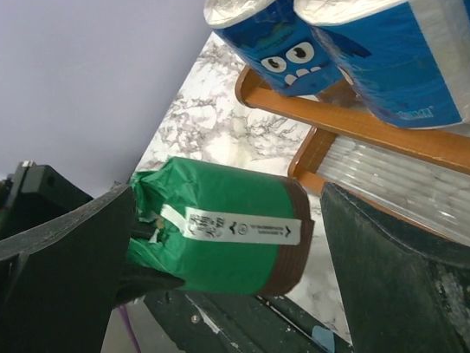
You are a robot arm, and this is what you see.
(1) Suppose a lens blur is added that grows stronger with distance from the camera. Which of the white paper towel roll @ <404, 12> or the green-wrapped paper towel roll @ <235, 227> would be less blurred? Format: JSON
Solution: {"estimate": "the white paper towel roll"}
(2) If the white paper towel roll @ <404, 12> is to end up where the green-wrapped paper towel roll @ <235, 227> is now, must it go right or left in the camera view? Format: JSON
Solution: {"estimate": "left"}
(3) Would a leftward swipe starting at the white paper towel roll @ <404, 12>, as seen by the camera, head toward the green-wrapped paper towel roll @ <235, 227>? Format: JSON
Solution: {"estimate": "yes"}
